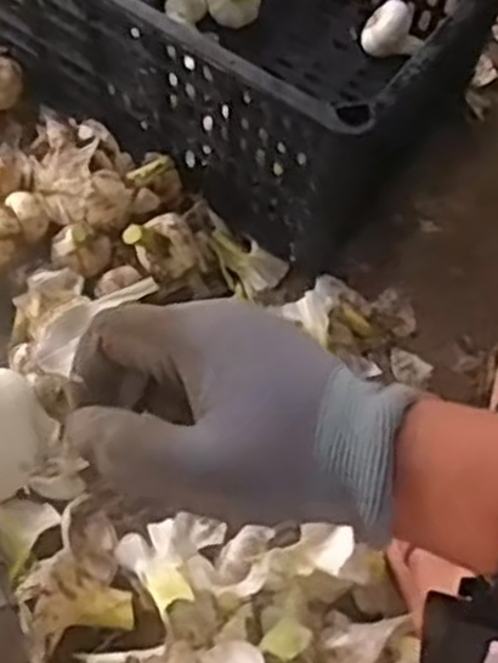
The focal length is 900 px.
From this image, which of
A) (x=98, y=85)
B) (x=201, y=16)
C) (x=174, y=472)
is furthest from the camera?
(x=201, y=16)

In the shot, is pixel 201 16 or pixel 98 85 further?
pixel 201 16

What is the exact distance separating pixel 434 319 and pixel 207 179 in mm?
241

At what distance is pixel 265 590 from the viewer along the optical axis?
0.728m

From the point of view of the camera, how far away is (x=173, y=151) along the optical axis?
2.614 feet

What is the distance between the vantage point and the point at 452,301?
83.7 centimetres

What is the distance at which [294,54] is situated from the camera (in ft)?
2.951

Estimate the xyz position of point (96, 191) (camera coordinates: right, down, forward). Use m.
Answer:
(-0.135, -0.124, 0.781)

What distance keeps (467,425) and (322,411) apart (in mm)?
51

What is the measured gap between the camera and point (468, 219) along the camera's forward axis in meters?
0.864

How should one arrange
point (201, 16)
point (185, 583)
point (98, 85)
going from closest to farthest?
point (185, 583) → point (98, 85) → point (201, 16)

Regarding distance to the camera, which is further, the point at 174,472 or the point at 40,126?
the point at 40,126

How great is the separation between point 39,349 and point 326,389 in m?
0.123

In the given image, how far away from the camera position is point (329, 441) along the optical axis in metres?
0.316

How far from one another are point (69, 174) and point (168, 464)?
1.811 ft

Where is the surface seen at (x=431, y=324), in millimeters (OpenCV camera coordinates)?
(163, -7, 824)

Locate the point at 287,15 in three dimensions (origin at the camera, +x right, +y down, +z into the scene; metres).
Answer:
(0.041, -0.331, 0.919)

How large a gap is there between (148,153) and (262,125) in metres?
0.172

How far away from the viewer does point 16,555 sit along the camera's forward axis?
2.298 ft

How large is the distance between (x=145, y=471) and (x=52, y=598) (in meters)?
0.421

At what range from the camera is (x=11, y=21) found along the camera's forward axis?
0.794m

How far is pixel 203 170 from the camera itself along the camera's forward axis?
0.802 m
